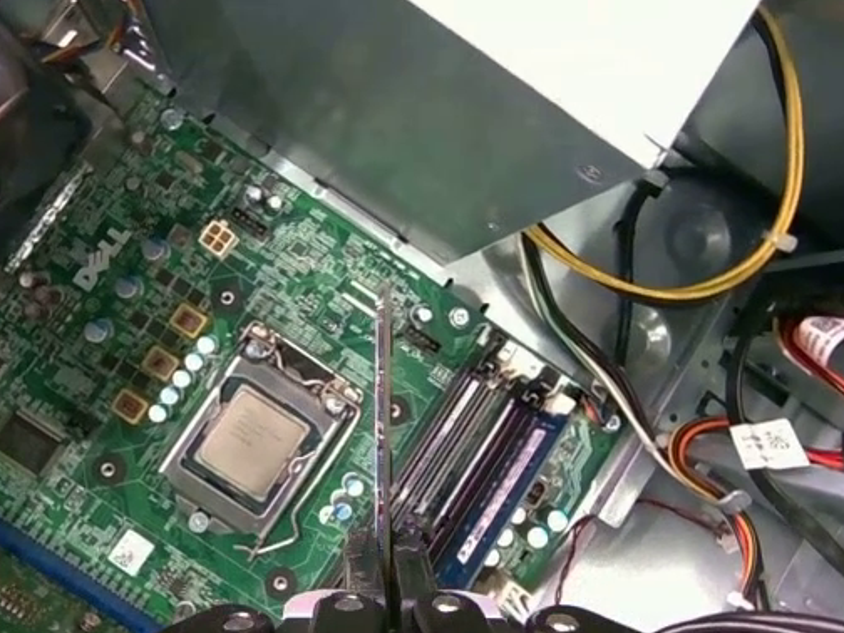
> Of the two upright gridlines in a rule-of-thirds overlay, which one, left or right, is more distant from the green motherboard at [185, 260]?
Right
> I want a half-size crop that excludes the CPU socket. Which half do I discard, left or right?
Left
